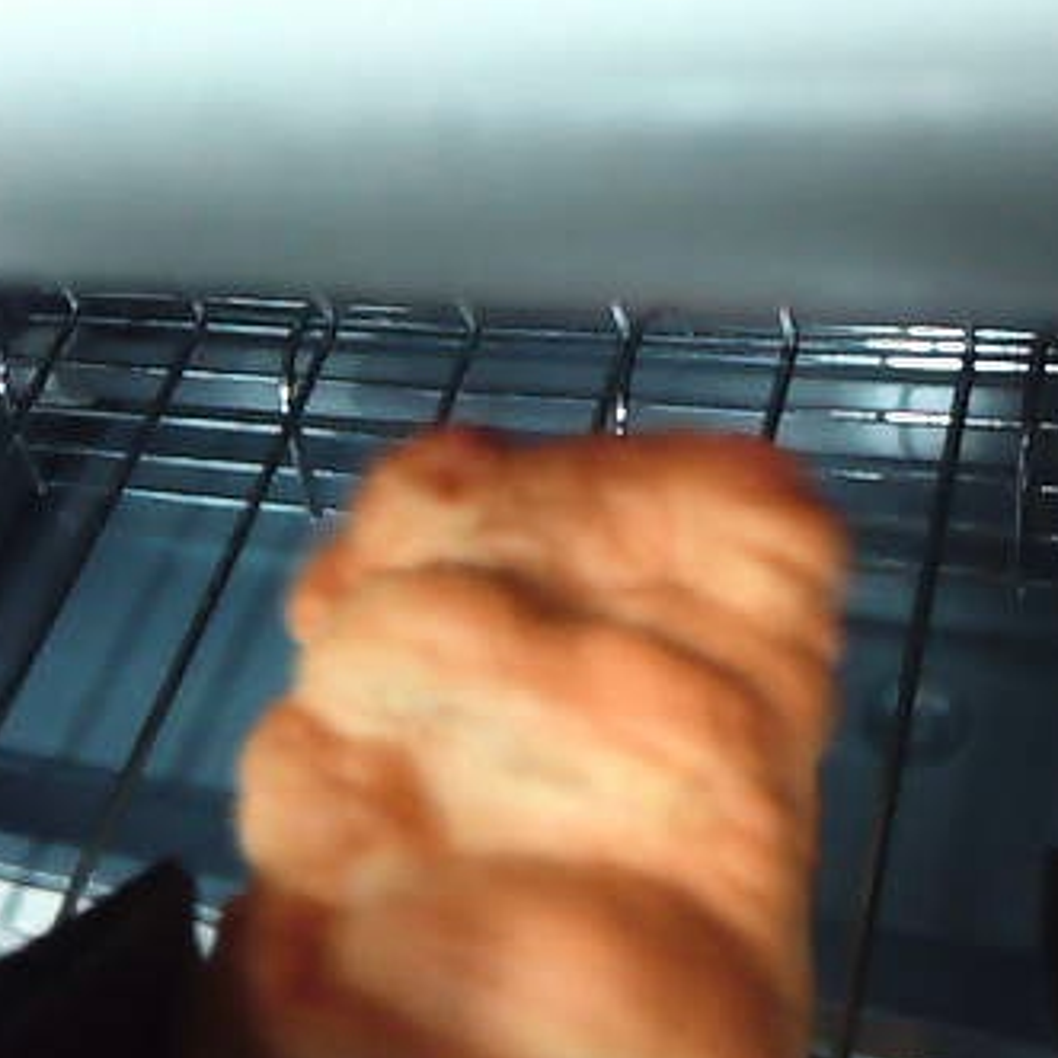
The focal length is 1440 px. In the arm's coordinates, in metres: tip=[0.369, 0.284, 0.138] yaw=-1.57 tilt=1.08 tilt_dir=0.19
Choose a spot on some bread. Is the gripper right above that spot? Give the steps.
Bread: at (544, 880)
Going straight down, the gripper lands at: (628, 903)
Error right in the picture ≈ -0.004 m
Error up in the picture ≈ -0.003 m
Picture right, in the arm's axes = (cos(yaw), sin(yaw)) = (cos(-1.57), sin(-1.57)) = (0.001, -1.000)
Picture up, in the arm's axes = (-sin(yaw), cos(yaw)) = (1.000, 0.001)
Move = error right × picture right + error up × picture up = -0.004 × (0.001, -1.000) + (-0.003) × (1.000, 0.001) = (-0.003, 0.004) m
New position = tip + move = (0.369, 0.284) + (-0.003, 0.004) = (0.366, 0.288) m
Distance to move = √((-0.003)² + 0.004²) = 0.005 m
Lined up (within 0.02 m)? 0.005 < 0.02, so yes
